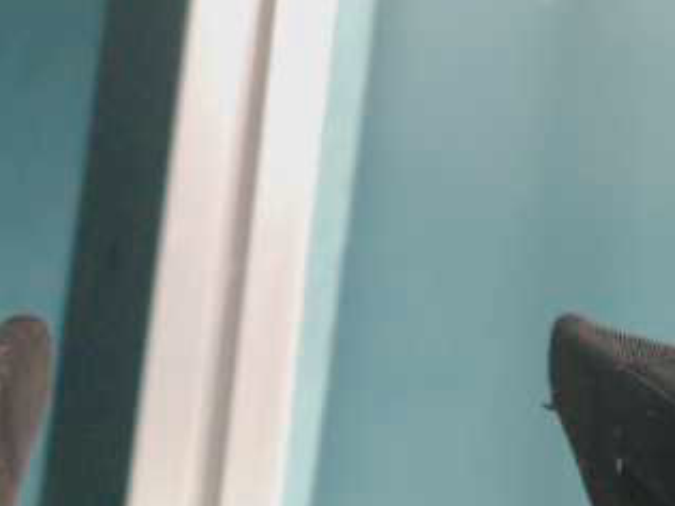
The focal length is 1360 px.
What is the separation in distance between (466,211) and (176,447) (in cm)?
10.4

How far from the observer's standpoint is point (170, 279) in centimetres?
30.5

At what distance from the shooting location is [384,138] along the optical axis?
1.158 ft

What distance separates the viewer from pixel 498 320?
34.7 cm

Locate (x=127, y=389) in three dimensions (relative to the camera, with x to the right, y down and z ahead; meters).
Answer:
(-0.051, 0.033, 0.329)

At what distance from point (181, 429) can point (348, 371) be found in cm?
5.8

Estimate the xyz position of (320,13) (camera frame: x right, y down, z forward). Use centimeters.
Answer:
(-0.4, -5.8, 33.0)

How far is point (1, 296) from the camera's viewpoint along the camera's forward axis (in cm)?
32.9

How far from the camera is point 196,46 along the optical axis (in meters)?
0.322

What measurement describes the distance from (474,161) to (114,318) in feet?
0.332

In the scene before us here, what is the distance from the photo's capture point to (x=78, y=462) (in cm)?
32.3

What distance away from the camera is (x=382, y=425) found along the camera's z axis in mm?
337

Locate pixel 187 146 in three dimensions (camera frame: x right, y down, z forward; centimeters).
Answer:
(-3.4, -2.4, 31.2)

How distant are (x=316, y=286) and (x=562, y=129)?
0.079 meters

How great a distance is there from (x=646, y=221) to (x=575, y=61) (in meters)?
0.047

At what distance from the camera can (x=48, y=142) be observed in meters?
0.339

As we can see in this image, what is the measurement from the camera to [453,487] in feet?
1.102

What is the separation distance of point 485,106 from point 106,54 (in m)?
0.099
